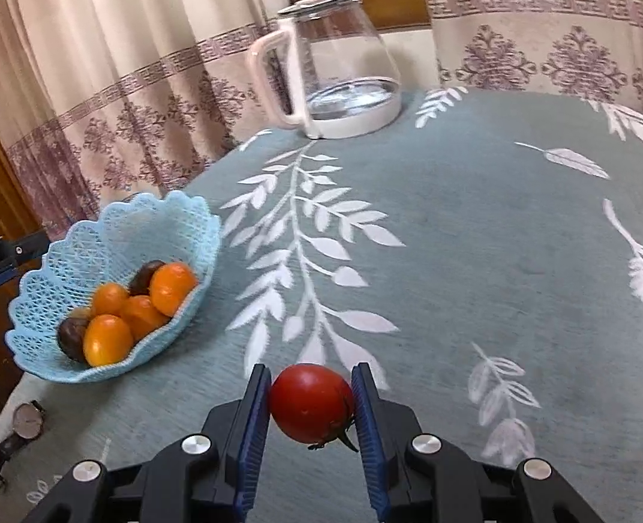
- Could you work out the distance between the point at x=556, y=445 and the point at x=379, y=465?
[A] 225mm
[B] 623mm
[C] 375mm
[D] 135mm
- D
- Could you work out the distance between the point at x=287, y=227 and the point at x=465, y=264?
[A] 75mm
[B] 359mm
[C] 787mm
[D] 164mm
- D
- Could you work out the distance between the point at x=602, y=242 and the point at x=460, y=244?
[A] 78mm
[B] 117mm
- B
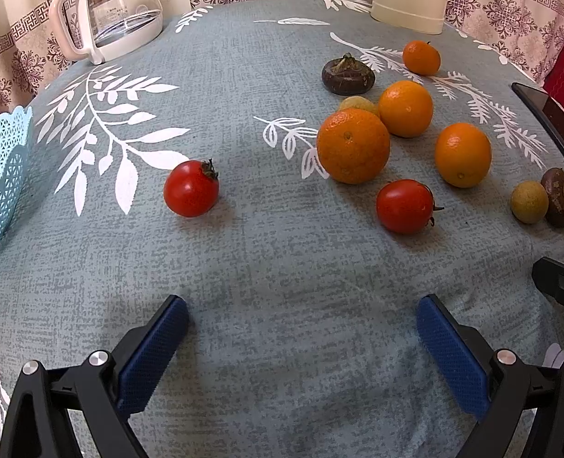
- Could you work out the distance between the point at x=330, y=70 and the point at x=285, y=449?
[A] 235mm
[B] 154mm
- A
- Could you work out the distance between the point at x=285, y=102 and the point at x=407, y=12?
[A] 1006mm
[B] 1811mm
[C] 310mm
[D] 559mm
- C
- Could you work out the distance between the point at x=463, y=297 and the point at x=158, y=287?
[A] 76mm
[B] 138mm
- B
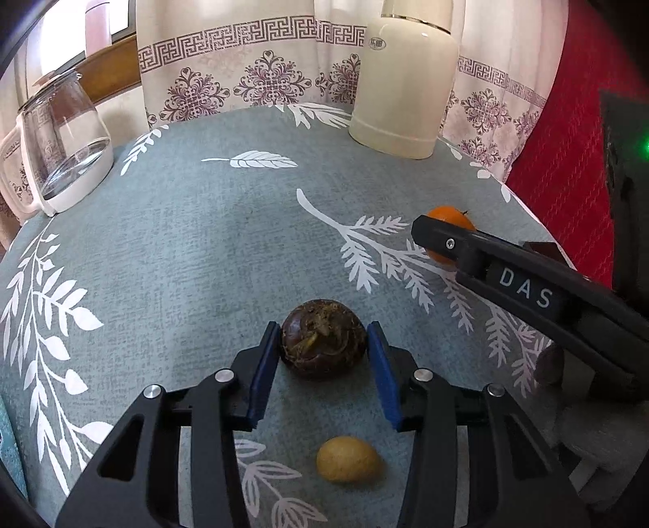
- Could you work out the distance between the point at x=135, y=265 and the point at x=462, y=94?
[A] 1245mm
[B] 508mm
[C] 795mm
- C
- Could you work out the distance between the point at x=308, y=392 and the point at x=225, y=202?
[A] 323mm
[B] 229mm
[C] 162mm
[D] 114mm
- C
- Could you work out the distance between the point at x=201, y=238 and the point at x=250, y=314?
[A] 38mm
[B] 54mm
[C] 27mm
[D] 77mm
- D
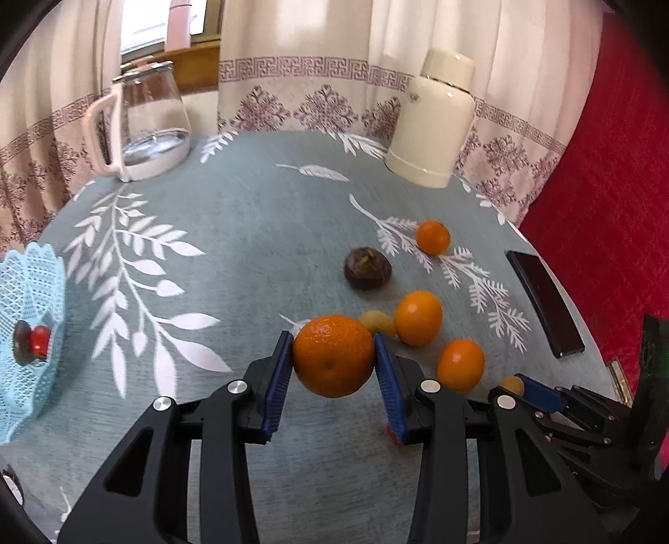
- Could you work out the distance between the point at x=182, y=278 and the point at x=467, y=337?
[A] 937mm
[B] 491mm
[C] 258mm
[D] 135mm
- C
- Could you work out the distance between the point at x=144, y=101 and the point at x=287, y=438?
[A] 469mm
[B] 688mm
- A
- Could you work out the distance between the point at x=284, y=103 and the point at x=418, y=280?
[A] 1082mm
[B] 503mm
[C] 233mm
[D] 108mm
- B
